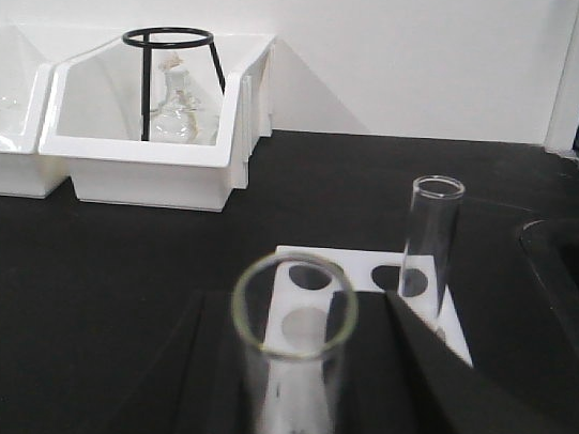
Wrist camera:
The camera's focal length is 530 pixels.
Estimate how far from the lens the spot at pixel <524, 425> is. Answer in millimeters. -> Roughly 68 mm
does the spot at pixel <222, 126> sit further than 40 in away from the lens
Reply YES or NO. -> NO
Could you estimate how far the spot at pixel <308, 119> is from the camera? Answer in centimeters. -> Roughly 62.5 cm
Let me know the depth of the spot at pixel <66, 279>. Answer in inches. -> Roughly 14.4 in
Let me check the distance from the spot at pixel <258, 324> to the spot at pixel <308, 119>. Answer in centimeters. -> Roughly 54.4 cm
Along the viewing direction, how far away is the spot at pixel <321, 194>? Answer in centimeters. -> Roughly 48.3 cm
